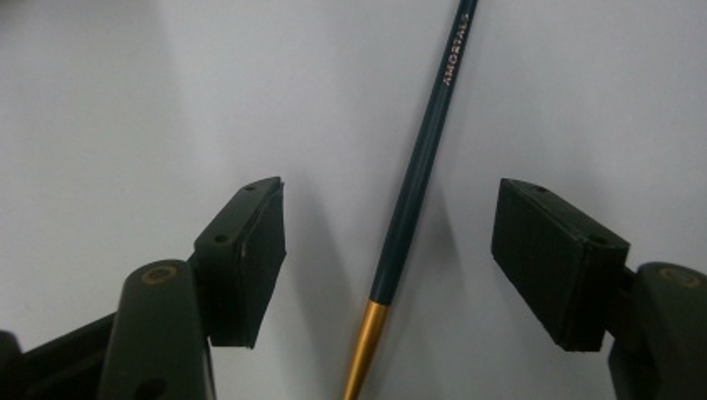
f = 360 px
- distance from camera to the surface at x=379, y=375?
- ~12.1 centimetres.
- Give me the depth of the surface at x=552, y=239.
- ~7.4 centimetres.
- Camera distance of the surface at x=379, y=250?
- ~12.0 centimetres.
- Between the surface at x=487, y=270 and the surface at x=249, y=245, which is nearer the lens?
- The surface at x=249, y=245.
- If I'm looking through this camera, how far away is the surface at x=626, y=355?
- ~6.2 centimetres.
